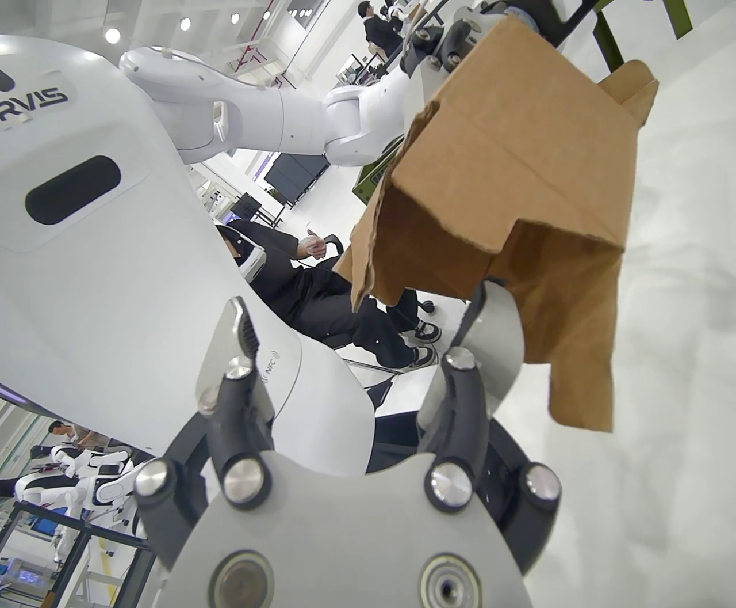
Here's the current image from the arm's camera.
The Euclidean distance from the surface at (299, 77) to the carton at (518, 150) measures 7121mm.
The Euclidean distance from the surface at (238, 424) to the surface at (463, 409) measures 58mm.
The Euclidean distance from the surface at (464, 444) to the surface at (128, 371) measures 260mm.
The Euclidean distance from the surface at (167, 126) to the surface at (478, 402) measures 439mm.
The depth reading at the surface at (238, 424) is 71mm.
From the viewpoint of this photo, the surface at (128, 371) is 219mm away.
